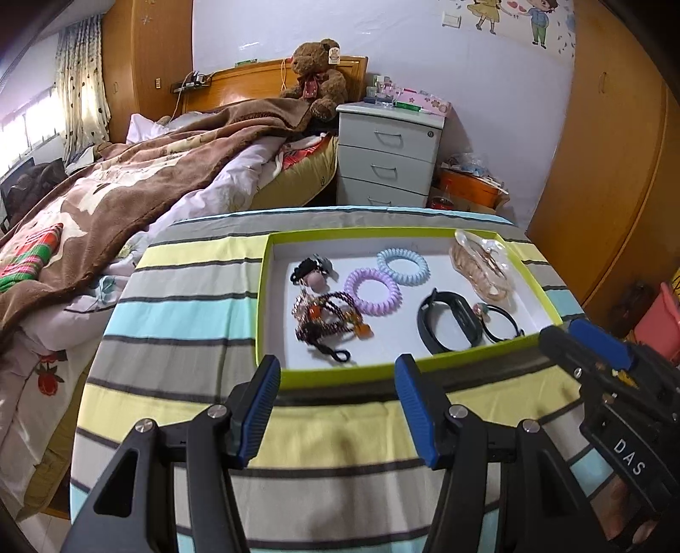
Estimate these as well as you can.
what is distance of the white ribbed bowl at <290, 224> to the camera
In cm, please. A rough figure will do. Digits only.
no white ribbed bowl visible

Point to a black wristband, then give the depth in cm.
<449, 321>, 22 cm

